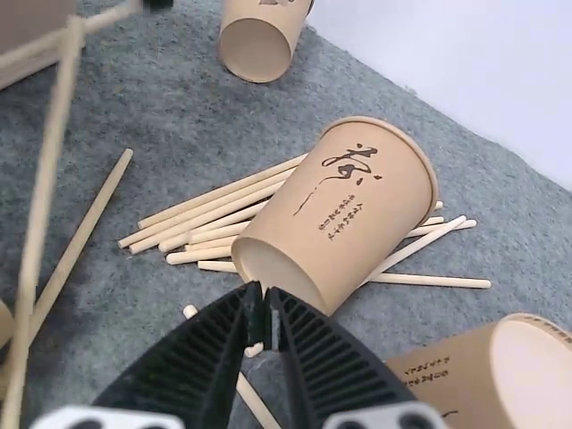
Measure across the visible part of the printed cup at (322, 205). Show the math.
True size ≈ 5.8 cm
Edges: (288, 177), (385, 257)
Size in the image = √((385 − 288)² + (257 − 177)²) = 126 px
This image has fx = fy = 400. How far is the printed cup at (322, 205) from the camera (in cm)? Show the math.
Depth = focal length × true size ÷ size in the image = 400 × 5.8 ÷ 126 = 18.4 cm
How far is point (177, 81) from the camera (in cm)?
26.5
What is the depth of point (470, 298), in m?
0.246
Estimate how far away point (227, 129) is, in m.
0.256
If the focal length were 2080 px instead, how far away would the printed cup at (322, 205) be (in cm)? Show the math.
Depth = focal length × true size ÷ size in the image = 2080 × 5.8 ÷ 126 = 95.7 cm
